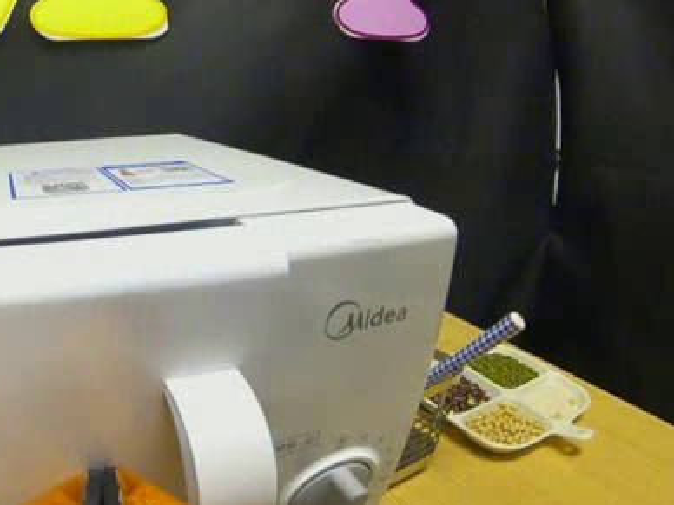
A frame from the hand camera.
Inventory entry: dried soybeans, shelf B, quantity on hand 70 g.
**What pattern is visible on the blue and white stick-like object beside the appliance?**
A checkered pattern

**depth from camera for the door handle seen at (223, 450)
Use m.**
0.13 metres

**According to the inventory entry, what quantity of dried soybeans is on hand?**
The quantity of dried soybeans on hand is 70 g.

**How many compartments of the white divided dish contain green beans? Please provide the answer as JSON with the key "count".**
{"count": 1}

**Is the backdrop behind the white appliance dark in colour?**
Yes, it is dark.

**Is it more than 0.1 metres from the camera to pixel (363, 344)? Return a boolean.**
True

**Give the depth of pixel (563, 294) relative to the camera. Use m.**
0.92 metres

